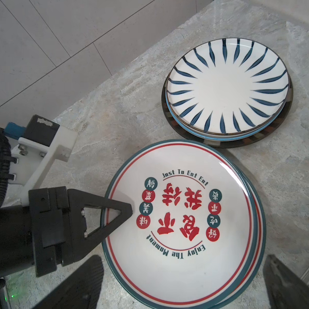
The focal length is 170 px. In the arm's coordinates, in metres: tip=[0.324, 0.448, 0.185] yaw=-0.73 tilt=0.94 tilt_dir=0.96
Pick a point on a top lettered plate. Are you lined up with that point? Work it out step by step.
Top lettered plate: at (181, 214)
Spot straight below the gripper: (194, 262)
Offset right in the picture ~ -0.016 m
Offset up in the picture ~ 0.055 m
Picture right, in the arm's axes = (cos(yaw), sin(yaw)) = (cos(-0.73), sin(-0.73)) = (0.745, -0.667)
Picture up, in the arm's axes = (-sin(yaw), cos(yaw)) = (0.667, 0.745)
Move = offset right * picture right + offset up * picture up = -0.016 * (0.745, -0.667) + 0.055 * (0.667, 0.745) = (0.025, 0.052) m
Target = tip + move = (0.324, 0.448) + (0.025, 0.052) = (0.349, 0.500) m
Distance to move = sqrt(0.025**2 + 0.052**2) = 0.058 m
Lined up (within 0.02 m)? 0.058 >= 0.02, so no
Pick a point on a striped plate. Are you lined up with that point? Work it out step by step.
Striped plate: at (227, 85)
Spot straight below the gripper: (194, 262)
Offset right in the picture ~ 0.072 m
Offset up in the picture ~ 0.259 m
Picture right, in the arm's axes = (cos(yaw), sin(yaw)) = (cos(-0.73), sin(-0.73)) = (0.745, -0.667)
Picture up, in the arm's axes = (-sin(yaw), cos(yaw)) = (0.667, 0.745)
Move = offset right * picture right + offset up * picture up = 0.072 * (0.745, -0.667) + 0.259 * (0.667, 0.745) = (0.226, 0.145) m
Target = tip + move = (0.324, 0.448) + (0.226, 0.145) = (0.550, 0.593) m
Distance to move = sqrt(0.226**2 + 0.145**2) = 0.269 m
Lined up (within 0.02 m)? 0.269 >= 0.02, so no
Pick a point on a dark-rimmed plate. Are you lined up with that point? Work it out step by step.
Dark-rimmed plate: at (274, 128)
Spot straight below the gripper: (194, 262)
Offset right in the picture ~ 0.130 m
Offset up in the picture ~ 0.169 m
Picture right, in the arm's axes = (cos(yaw), sin(yaw)) = (cos(-0.73), sin(-0.73)) = (0.745, -0.667)
Picture up, in the arm's axes = (-sin(yaw), cos(yaw)) = (0.667, 0.745)
Move = offset right * picture right + offset up * picture up = 0.130 * (0.745, -0.667) + 0.169 * (0.667, 0.745) = (0.210, 0.039) m
Target = tip + move = (0.324, 0.448) + (0.210, 0.039) = (0.534, 0.487) m
Distance to move = sqrt(0.210**2 + 0.039**2) = 0.214 m
Lined up (within 0.02 m)? 0.214 >= 0.02, so no
